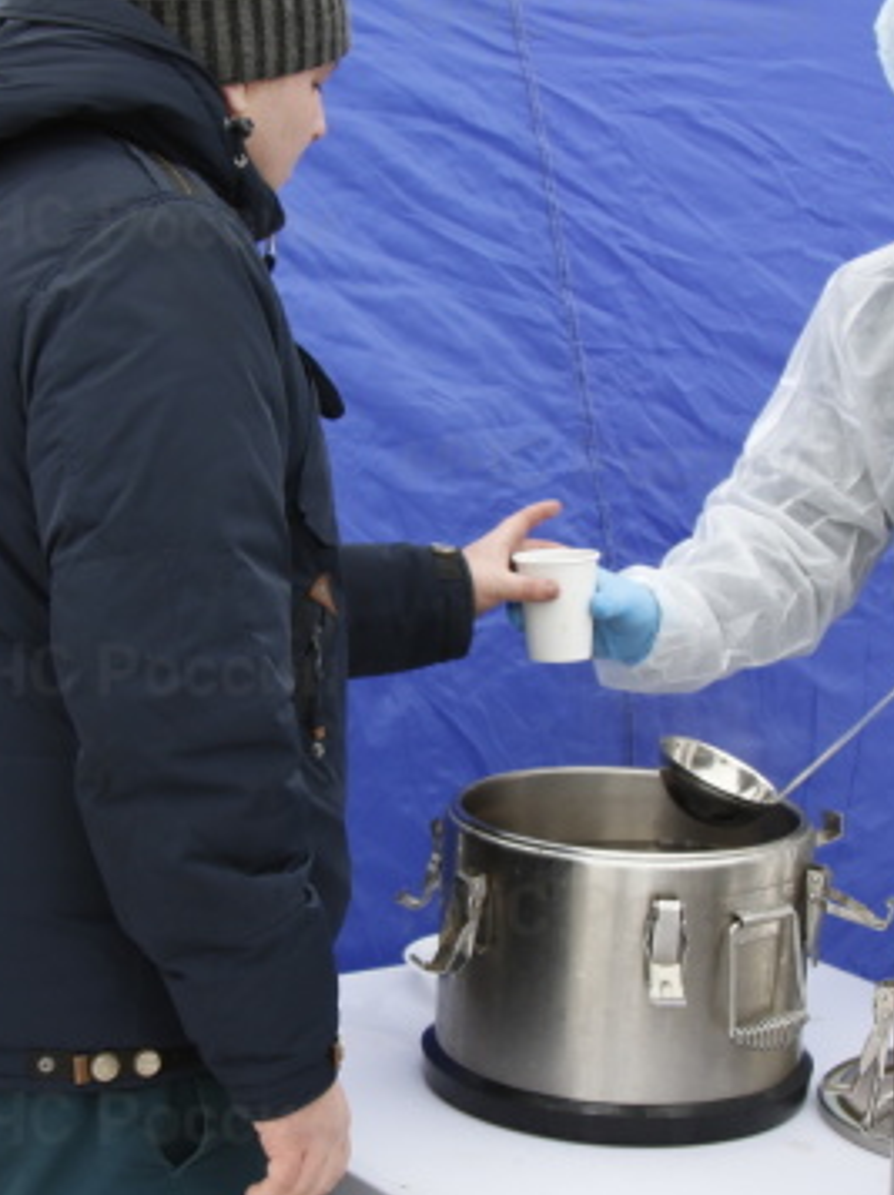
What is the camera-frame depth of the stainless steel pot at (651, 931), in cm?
176.4
